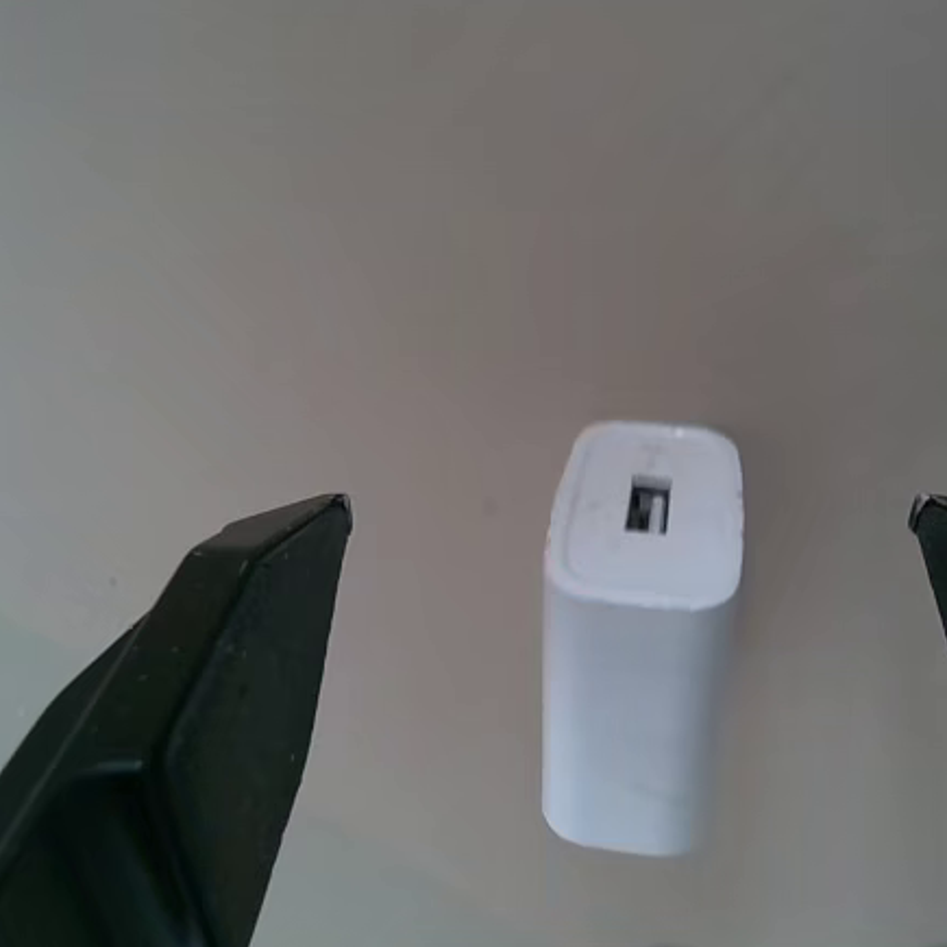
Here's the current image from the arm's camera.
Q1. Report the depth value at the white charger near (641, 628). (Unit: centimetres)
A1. 10.1 cm

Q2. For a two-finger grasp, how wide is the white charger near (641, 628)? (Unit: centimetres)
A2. 2.3 cm

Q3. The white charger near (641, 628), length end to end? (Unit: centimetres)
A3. 6.0 cm

